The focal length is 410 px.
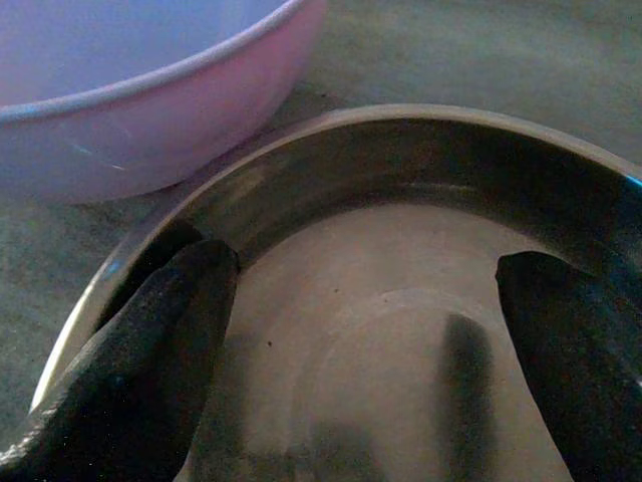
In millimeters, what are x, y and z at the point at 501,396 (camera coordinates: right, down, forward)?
(43, 39, 97)

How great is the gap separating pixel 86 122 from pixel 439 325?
0.094m

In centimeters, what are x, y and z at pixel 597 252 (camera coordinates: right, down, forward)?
(7.6, 0.5, 11.2)

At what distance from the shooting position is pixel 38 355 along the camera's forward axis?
0.328ft

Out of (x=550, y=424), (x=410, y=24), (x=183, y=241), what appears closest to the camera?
(x=550, y=424)

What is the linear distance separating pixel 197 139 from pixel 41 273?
5.9cm

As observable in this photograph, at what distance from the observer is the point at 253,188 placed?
0.350 ft

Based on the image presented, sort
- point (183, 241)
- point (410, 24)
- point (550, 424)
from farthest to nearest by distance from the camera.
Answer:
point (410, 24), point (183, 241), point (550, 424)

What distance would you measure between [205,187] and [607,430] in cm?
8.9

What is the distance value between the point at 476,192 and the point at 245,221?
0.068 metres

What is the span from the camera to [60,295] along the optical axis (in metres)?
0.108

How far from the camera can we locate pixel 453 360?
0.103m

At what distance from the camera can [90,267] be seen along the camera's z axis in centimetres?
11.2

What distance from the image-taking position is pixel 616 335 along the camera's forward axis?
6.2 centimetres

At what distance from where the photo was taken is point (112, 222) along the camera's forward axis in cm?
11.9

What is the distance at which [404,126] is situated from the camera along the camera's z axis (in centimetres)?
10.9

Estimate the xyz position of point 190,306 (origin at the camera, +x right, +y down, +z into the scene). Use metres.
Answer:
(-0.022, 0.012, 0.069)

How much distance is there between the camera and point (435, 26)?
0.176 m

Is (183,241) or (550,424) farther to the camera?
(183,241)

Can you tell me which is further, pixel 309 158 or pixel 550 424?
pixel 309 158

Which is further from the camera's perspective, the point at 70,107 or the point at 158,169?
the point at 158,169

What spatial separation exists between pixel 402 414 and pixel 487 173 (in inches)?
2.73

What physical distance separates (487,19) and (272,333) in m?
0.166
